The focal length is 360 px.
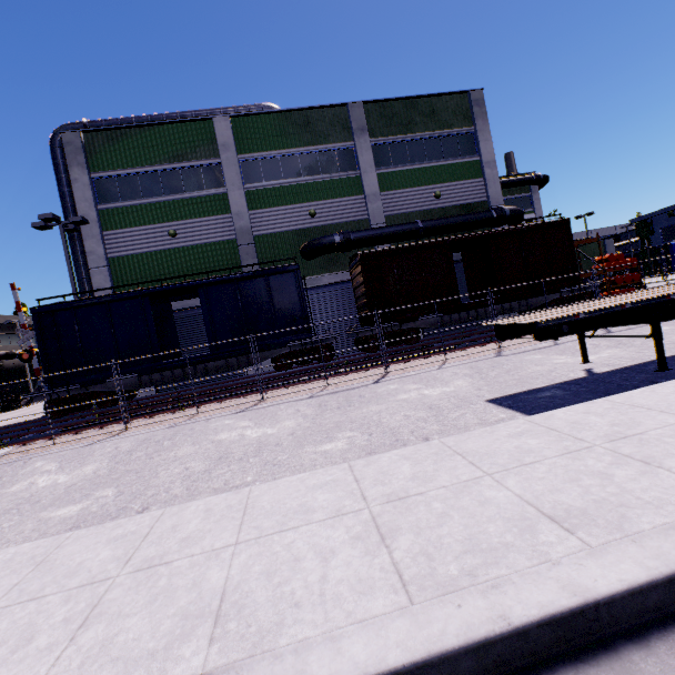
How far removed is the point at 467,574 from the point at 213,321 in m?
14.9

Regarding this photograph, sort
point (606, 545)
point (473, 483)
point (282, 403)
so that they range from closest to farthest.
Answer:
point (606, 545), point (473, 483), point (282, 403)

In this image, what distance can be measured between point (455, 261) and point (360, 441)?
18.6 metres

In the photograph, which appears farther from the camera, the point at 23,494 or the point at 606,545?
the point at 23,494

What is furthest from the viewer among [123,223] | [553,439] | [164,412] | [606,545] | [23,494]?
[123,223]

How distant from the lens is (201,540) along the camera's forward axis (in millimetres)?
3438

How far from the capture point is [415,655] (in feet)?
6.03

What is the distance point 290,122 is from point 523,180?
97.0 ft

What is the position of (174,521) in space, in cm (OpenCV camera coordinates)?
(-178, 201, 395)

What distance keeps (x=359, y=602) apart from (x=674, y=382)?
571 centimetres

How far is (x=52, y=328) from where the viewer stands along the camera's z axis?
14.8 m

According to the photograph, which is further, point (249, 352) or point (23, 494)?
point (249, 352)

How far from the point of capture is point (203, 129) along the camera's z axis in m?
20.4

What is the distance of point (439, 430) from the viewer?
652cm

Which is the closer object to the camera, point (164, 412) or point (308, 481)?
point (308, 481)

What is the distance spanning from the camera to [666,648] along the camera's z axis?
1823 mm

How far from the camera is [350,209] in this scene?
70.8 ft

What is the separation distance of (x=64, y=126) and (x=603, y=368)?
27836 mm

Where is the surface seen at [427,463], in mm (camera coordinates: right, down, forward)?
(1049, 1453, 4116)

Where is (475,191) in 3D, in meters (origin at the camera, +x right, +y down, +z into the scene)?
(8.91, -9.42, 22.64)

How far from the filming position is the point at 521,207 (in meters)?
40.5

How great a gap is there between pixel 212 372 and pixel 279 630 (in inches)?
572

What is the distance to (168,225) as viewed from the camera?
66.3 feet
